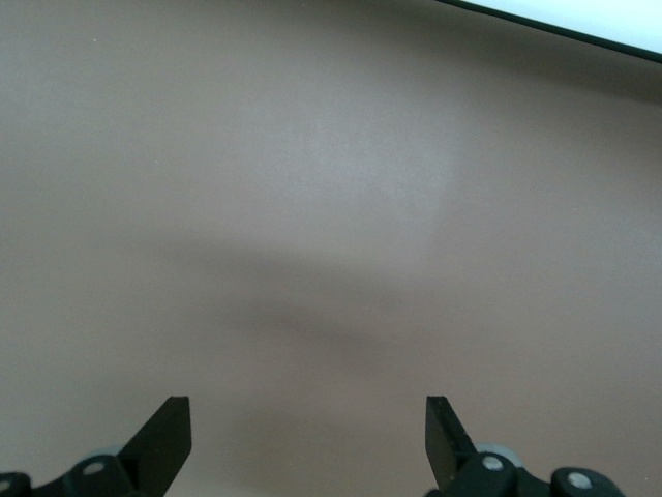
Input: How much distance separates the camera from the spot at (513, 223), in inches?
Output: Roughly 21.6 in.
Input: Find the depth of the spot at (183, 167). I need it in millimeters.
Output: About 532 mm from the camera.
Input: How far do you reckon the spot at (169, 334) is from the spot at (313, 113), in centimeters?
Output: It's about 36.3 cm.
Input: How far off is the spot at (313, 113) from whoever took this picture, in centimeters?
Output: It's 52.6 cm away.
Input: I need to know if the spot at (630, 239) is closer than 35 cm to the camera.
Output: no
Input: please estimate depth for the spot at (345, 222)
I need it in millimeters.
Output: The depth is 544 mm.
